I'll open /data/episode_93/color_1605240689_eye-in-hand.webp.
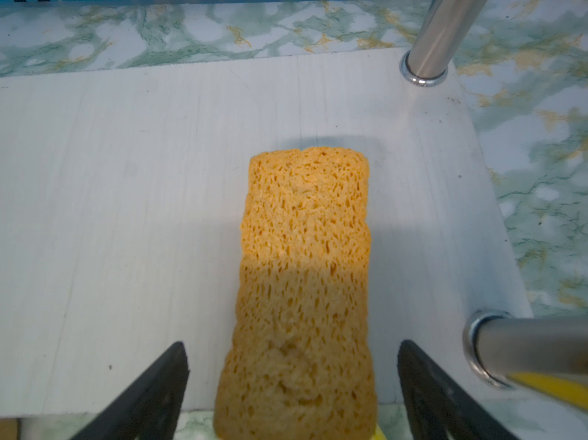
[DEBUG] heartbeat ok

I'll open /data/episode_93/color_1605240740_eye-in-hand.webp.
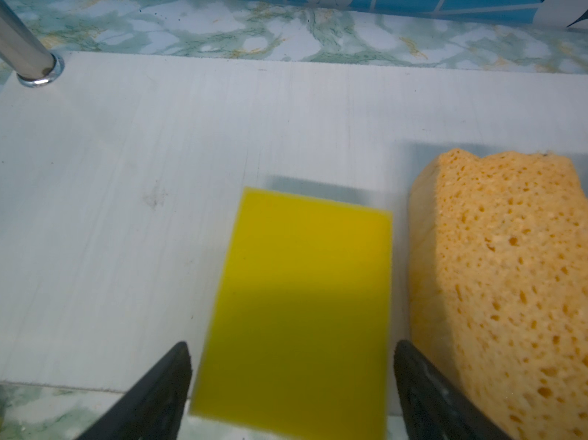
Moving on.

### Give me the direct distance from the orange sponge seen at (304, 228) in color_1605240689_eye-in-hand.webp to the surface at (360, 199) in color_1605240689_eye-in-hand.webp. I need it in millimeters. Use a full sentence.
The 3D distance between the orange sponge seen at (304, 228) in color_1605240689_eye-in-hand.webp and the surface at (360, 199) in color_1605240689_eye-in-hand.webp comes to 27 mm.

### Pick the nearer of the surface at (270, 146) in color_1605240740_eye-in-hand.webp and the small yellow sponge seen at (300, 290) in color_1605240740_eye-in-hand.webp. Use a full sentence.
Comparing the surface at (270, 146) in color_1605240740_eye-in-hand.webp and the small yellow sponge seen at (300, 290) in color_1605240740_eye-in-hand.webp, the smaller distance from the camera belongs to the small yellow sponge seen at (300, 290) in color_1605240740_eye-in-hand.webp.

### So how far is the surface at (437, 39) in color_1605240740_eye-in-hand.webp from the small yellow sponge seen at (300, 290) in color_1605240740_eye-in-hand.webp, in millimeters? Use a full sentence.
The small yellow sponge seen at (300, 290) in color_1605240740_eye-in-hand.webp lies at a distance from the surface at (437, 39) in color_1605240740_eye-in-hand.webp of about 331 mm.

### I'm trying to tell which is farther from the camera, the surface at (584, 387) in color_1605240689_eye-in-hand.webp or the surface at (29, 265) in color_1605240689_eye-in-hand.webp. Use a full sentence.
As for the surface at (584, 387) in color_1605240689_eye-in-hand.webp and the surface at (29, 265) in color_1605240689_eye-in-hand.webp, the farther away is the surface at (29, 265) in color_1605240689_eye-in-hand.webp.

